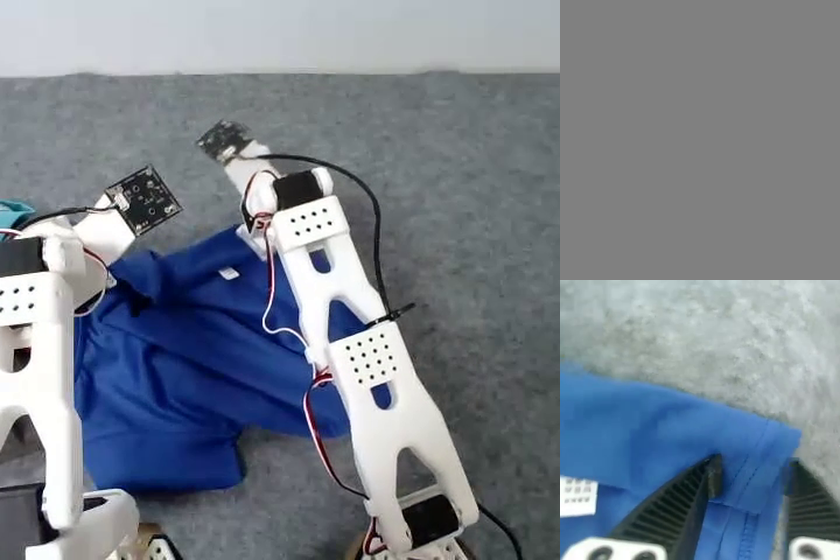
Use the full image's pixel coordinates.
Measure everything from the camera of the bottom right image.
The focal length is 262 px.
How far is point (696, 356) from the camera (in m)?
0.12
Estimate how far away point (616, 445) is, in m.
0.11
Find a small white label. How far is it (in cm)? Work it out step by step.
Location: (574, 498)
Edges: (574, 516), (577, 479)
Span in the image = sqrt((577 - 574)^2 + (516 - 479)^2) = 37 px
Physical span: about 1.5 cm
Distance from the camera = focal length * physical span / span in the image = 262 * 1.5 / 37 = 10.6 cm
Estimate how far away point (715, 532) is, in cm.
12.2
